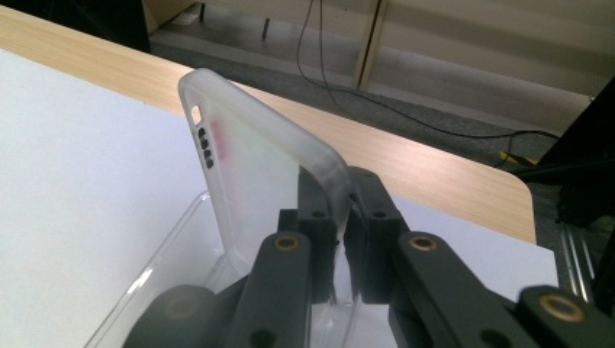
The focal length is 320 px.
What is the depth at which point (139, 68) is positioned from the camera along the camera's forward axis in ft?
1.320

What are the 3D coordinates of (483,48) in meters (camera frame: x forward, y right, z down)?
(1.203, 0.679, -0.480)

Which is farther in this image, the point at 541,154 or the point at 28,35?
the point at 541,154

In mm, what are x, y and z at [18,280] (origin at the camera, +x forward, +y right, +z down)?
(206, -190, 71)

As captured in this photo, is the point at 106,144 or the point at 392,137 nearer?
the point at 106,144

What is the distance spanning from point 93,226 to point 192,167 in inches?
3.38

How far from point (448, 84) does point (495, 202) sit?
1551mm

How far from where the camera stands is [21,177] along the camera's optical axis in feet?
0.840

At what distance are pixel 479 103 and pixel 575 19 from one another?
57.3 centimetres

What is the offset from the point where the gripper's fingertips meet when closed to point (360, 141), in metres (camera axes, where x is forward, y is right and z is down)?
(0.239, 0.051, -0.042)

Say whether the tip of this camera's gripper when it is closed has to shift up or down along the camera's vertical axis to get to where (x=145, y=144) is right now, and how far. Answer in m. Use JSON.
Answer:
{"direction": "up", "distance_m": 0.033}

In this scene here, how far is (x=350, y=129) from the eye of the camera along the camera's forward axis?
36.4 cm

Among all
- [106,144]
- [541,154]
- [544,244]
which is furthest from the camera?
[541,154]

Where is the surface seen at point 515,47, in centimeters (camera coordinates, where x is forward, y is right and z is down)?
(116.1, 77.5, -46.9)

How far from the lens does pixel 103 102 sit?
1.052ft

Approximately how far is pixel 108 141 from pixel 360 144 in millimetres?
250

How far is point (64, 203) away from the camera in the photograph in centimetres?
24.4

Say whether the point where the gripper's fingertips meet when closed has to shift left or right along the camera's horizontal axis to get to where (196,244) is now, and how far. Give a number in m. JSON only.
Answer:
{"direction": "left", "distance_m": 0.090}

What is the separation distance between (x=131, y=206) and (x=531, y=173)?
123.6cm

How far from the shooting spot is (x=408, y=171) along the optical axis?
32.9 cm

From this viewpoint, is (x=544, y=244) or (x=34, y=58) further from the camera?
(x=544, y=244)

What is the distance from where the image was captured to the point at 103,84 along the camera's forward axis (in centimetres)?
37.7

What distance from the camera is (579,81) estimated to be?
46.16 inches

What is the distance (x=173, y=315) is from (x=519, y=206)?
352 mm

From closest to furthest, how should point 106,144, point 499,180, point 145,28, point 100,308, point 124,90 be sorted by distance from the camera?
1. point 100,308
2. point 106,144
3. point 499,180
4. point 124,90
5. point 145,28

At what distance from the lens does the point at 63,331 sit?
190 millimetres

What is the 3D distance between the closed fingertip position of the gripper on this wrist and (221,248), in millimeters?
146
